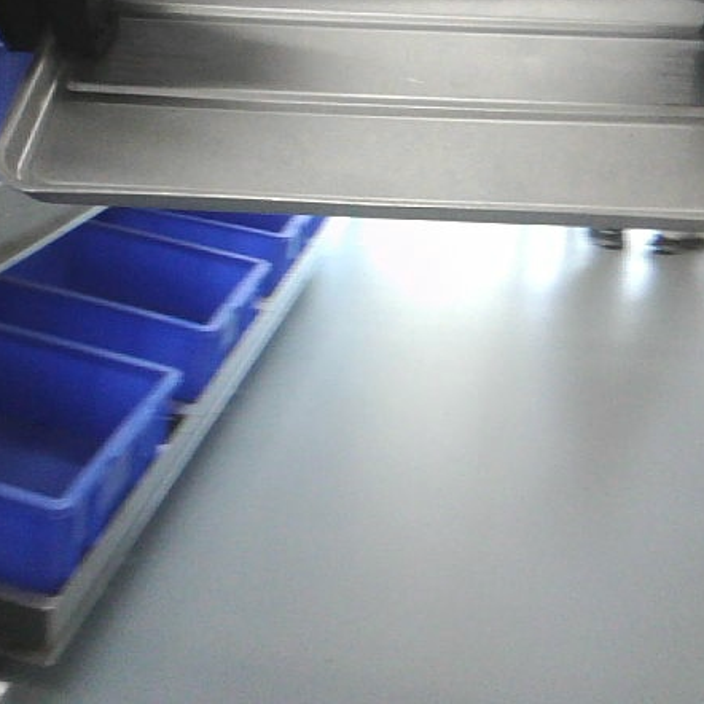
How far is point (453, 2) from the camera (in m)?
0.285
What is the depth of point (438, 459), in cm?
169.0
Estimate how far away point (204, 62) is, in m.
0.262
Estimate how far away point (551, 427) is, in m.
1.793
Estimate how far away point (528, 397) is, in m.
1.928
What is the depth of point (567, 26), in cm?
27.8
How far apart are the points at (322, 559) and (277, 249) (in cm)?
80.1
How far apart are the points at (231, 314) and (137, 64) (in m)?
1.520
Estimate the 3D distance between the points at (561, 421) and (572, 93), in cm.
164.2
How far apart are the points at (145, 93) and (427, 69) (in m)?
0.093
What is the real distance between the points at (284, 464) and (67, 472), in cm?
56.7
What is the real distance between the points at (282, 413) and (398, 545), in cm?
54.3
